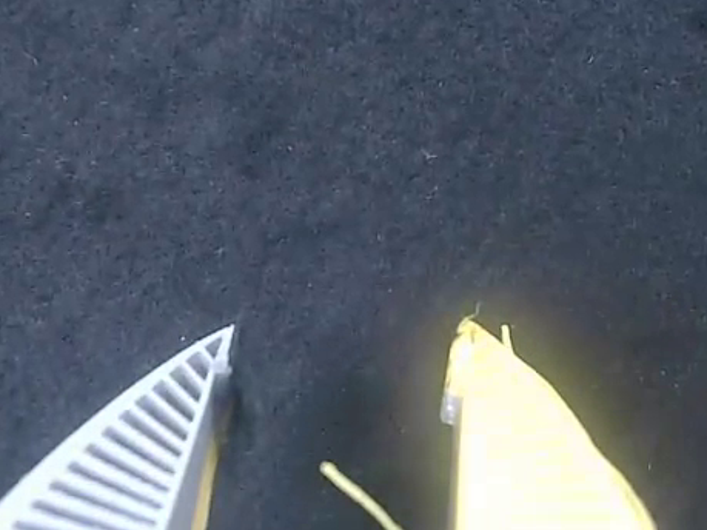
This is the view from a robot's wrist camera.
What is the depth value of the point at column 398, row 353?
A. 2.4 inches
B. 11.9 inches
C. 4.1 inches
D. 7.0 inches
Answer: D
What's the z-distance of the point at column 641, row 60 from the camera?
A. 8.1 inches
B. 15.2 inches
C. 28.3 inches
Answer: A
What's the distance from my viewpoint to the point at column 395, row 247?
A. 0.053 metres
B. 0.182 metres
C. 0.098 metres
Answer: B
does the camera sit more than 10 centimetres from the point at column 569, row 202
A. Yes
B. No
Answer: A
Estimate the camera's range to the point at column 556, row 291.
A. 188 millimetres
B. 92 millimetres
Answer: A
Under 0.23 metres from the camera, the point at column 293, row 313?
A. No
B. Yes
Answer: B
